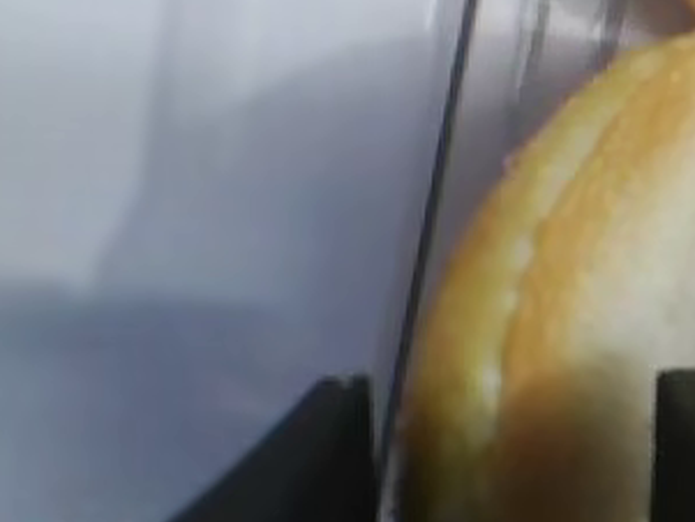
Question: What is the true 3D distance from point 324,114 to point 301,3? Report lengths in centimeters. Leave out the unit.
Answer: 1.6

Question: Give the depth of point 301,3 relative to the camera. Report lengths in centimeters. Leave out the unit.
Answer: 16.4

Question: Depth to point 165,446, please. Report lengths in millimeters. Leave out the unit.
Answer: 186

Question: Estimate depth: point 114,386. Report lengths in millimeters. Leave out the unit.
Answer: 183

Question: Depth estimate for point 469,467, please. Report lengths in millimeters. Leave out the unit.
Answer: 113

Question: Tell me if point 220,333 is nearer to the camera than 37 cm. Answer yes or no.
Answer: Yes

